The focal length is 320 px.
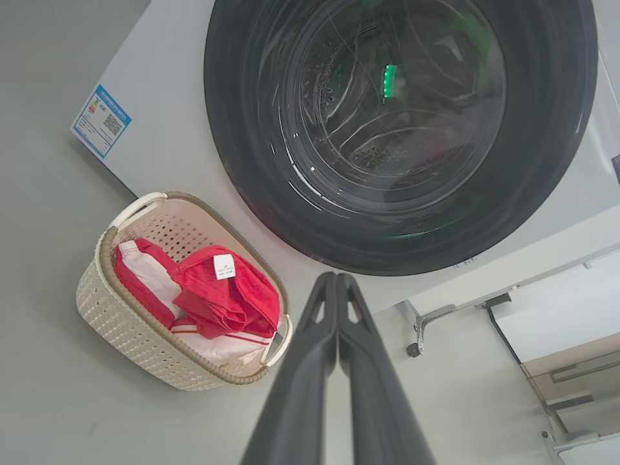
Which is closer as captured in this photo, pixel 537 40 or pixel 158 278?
pixel 537 40

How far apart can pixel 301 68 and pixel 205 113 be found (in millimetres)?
162

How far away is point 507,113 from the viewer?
0.389 meters

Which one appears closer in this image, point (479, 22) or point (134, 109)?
point (479, 22)

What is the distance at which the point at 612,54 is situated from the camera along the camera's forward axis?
343mm

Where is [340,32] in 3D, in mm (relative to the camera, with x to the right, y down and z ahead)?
(44, -281, 447)

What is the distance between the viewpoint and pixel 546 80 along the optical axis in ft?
1.135

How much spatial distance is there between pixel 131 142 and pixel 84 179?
97 millimetres

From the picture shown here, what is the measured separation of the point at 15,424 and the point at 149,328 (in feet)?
0.538

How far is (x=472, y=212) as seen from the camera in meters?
0.447

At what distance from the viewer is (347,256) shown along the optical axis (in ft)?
1.681

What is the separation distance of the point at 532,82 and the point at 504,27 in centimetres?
7.2

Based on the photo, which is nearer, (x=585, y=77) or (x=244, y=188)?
(x=585, y=77)

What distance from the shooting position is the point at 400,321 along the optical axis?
133.7 cm

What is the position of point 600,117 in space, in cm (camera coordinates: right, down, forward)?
(37.7, -15.0, 37.5)

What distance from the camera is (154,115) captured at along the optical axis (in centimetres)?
52.9

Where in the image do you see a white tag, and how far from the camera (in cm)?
(223, 266), 40.9 cm

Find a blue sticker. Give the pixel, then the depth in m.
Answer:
(101, 121), 0.556 m

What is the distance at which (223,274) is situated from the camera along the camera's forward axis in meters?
0.408
